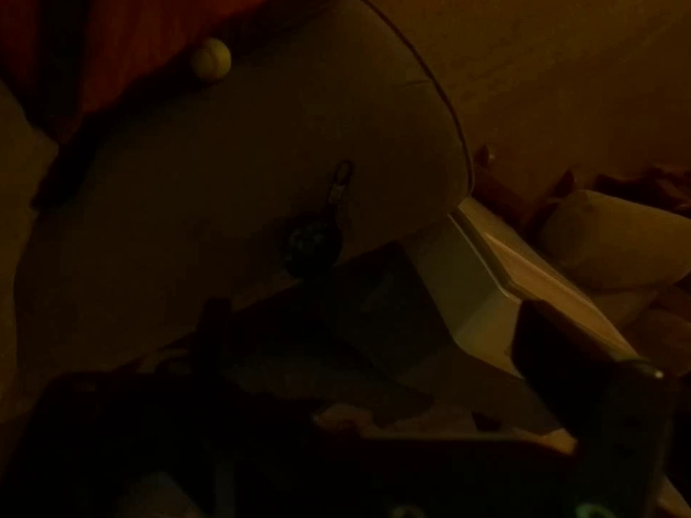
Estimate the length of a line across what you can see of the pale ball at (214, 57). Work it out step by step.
Real size: about 6.2 cm
Endpoints: (196, 76), (226, 46)
Size in the image = sqrt((226 - 196)^2 + (76 - 46)^2) = 42 px
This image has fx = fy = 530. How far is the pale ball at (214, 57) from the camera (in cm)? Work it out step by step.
Distance = focal length * real size / size in the image = 530 * 6.2 / 42 = 78.2 cm
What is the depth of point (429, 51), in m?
1.359
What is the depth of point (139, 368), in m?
0.833
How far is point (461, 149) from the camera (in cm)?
74.1
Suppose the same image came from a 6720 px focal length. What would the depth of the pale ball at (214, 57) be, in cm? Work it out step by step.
Distance = focal length * real size / size in the image = 6720 * 6.2 / 42 = 992.0 cm
